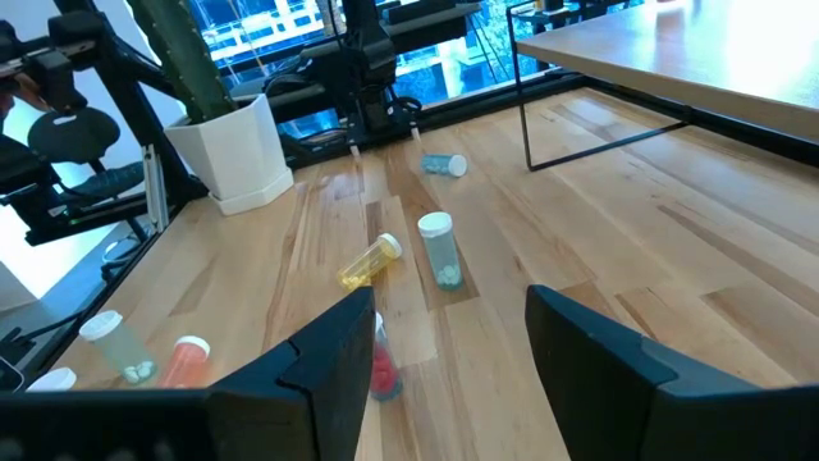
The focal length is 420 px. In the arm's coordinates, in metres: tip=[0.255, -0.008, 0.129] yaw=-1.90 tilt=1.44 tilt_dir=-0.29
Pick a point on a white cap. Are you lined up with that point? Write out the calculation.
White cap: at (106, 320)
Spot straight below the gripper: below the picture
Error right in the picture ≈ -0.281 m
Error up in the picture ≈ 0.159 m
Picture right, in the arm's axes = (cos(yaw), sin(yaw)) = (cos(-1.90), sin(-1.90)) = (-0.323, -0.946)
Picture up, in the arm's axes = (-sin(yaw), cos(yaw)) = (0.946, -0.323)
Move = error right · picture right + error up · picture up = -0.281 · (-0.323, -0.946) + 0.159 · (0.946, -0.323) = (0.241, 0.214) m
New position = tip + move = (0.255, -0.008) + (0.241, 0.214) = (0.496, 0.206) m
Length of the move = √(0.241² + 0.214²) = 0.322 m
Lined up (within 0.02 m)? 0.322 ≥ 0.02, so no
